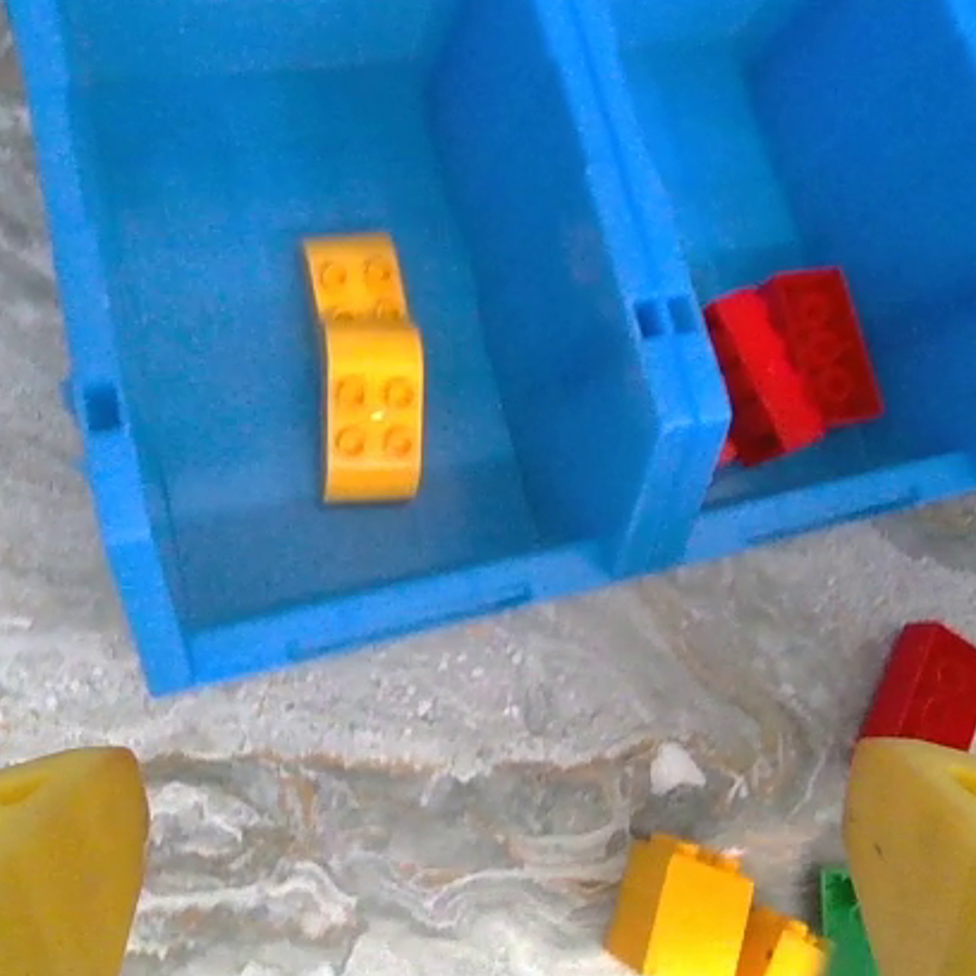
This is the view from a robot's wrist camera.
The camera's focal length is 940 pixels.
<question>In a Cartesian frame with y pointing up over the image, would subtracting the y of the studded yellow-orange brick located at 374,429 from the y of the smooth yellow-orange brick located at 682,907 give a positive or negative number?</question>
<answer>negative</answer>
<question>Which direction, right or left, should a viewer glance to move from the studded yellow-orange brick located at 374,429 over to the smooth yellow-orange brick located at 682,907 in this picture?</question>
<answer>right</answer>
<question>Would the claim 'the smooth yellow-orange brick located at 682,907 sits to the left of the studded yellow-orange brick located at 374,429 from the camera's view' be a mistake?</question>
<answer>yes</answer>
